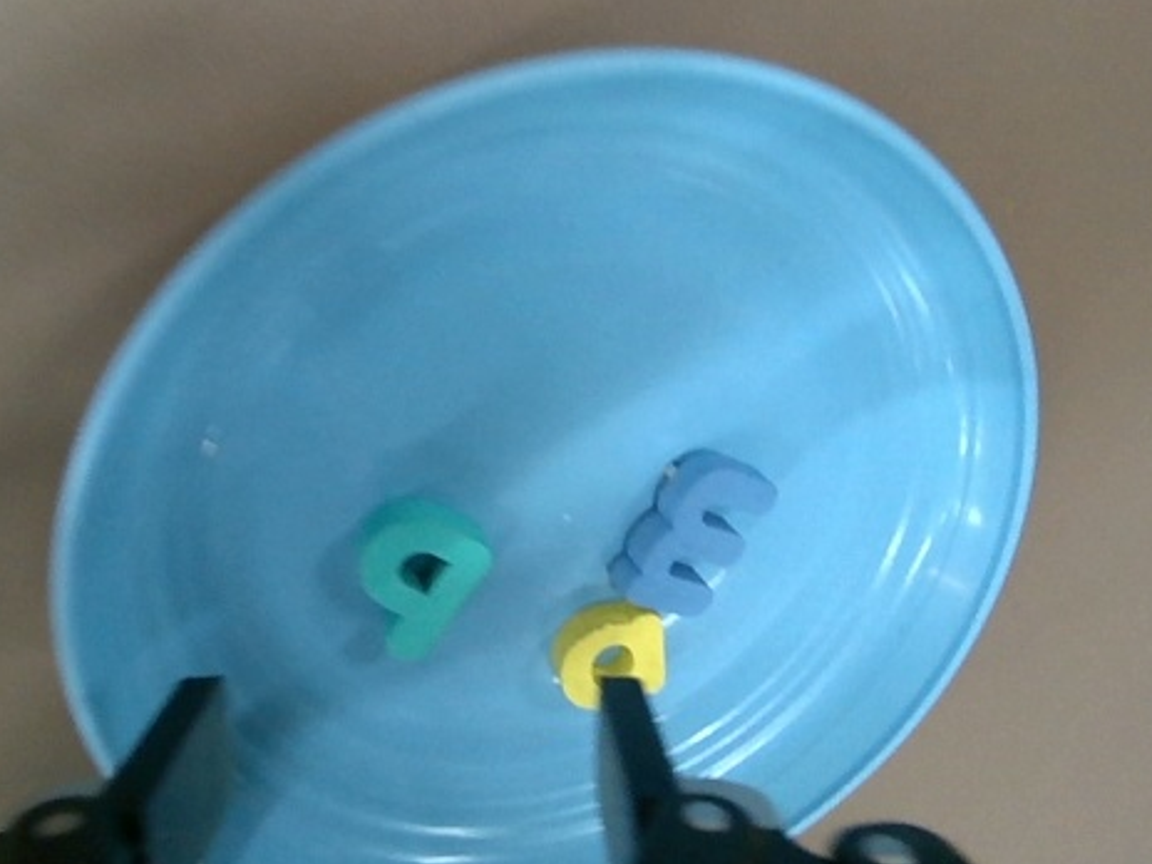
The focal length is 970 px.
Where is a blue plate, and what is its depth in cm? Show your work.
Pixel: (567, 271)
Opposite edges: (72, 703), (1012, 281)
Span in the image = √((1012 − 72)² + (703 − 281)²) = 1030 px
Physical span ≈ 19.0 cm
Distance from the camera = focal length × physical span / span in the image = 970 × 19.0 / 1030 = 17.9 cm
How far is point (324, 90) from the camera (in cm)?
17.0
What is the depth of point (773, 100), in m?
0.163
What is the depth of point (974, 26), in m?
0.198
